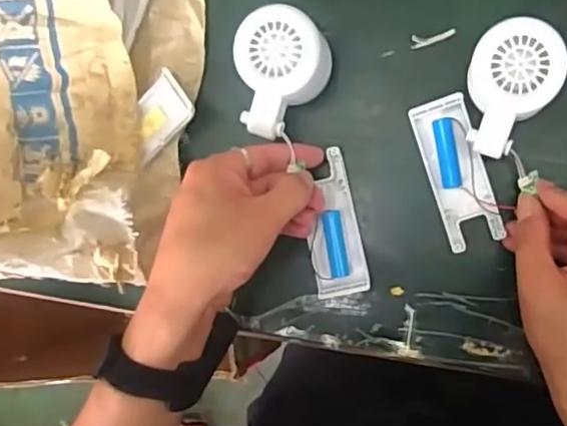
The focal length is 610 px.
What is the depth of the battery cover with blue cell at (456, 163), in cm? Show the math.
Endpoints: (447, 95), (494, 241)
Actual size: about 10.6 cm
Size in pixels = sqrt((494 - 447)^2 + (241 - 95)^2) = 153 px
Depth = focal length * actual size / size in pixels = 610 * 10.6 / 153 = 42.3 cm
